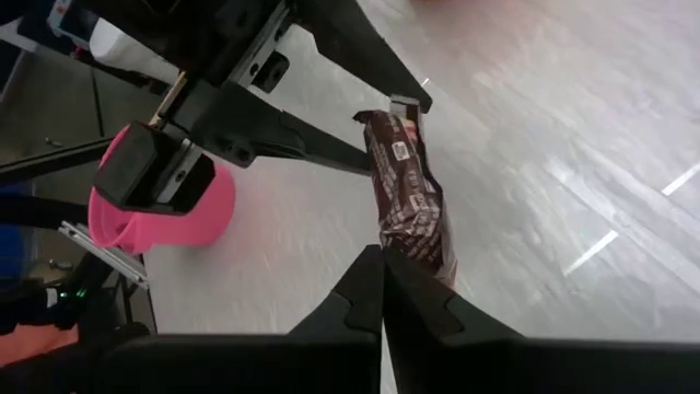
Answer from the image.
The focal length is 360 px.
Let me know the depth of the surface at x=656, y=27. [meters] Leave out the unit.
0.229
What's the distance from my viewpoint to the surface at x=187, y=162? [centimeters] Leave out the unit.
16.6
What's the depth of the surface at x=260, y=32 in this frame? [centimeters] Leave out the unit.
16.1
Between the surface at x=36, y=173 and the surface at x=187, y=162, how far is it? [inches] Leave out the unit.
16.9
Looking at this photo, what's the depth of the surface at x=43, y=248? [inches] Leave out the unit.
120.3
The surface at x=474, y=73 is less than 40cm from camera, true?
yes
